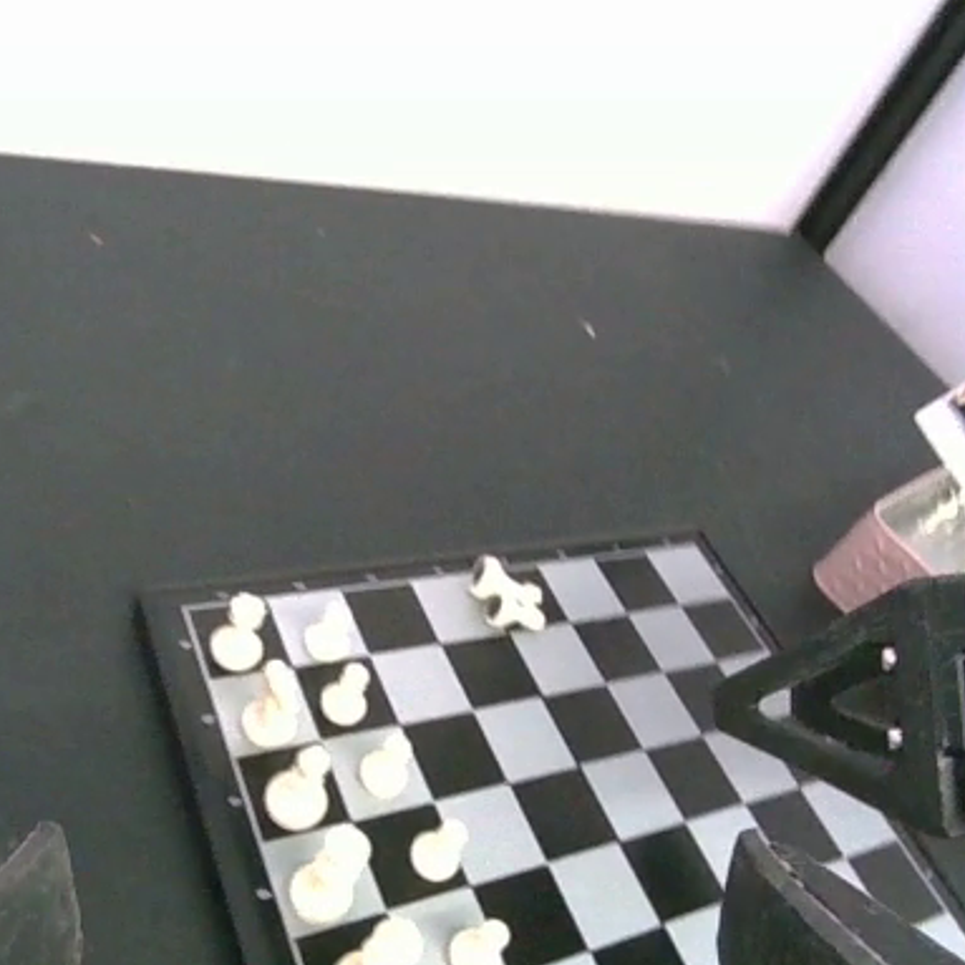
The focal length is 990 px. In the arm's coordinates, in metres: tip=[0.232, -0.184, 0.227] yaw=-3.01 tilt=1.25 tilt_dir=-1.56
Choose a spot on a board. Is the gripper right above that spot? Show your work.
Board: pixel (580, 762)
Where the gripper would land: below the image
Gap right in the image ~ 0.137 m
Gap up in the image ~ 0.163 m
Image right, in the arm's axes = (cos(yaw), sin(yaw)) = (cos(-3.01), sin(-3.01)) = (-0.991, -0.131)
Image up, in the arm's axes = (-sin(yaw), cos(yaw)) = (0.131, -0.991)
Move = gap right * image right + gap up * image up = 0.137 * (-0.991, -0.131) + 0.163 * (0.131, -0.991) = (-0.114, -0.179) m
Target = tip + move = (0.232, -0.184) + (-0.114, -0.179) = (0.118, -0.363) m
Distance to move = sqrt((-0.114)**2 + (-0.179)**2) = 0.212 m
Lined up (within 0.02 m)? 0.212 >= 0.02, so no
